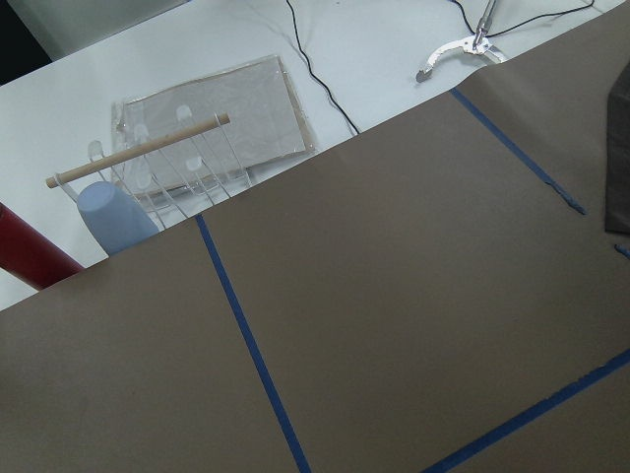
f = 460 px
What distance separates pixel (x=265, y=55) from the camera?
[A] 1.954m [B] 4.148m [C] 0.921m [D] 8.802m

[C] 0.921m

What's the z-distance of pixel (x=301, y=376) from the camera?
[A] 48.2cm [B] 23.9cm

[A] 48.2cm

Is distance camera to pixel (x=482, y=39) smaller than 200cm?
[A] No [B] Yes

[B] Yes

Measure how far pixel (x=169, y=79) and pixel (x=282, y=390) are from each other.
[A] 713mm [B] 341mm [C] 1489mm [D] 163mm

[A] 713mm

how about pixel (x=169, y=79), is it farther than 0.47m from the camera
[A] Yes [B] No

[A] Yes

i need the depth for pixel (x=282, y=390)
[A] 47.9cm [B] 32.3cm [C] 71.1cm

[A] 47.9cm

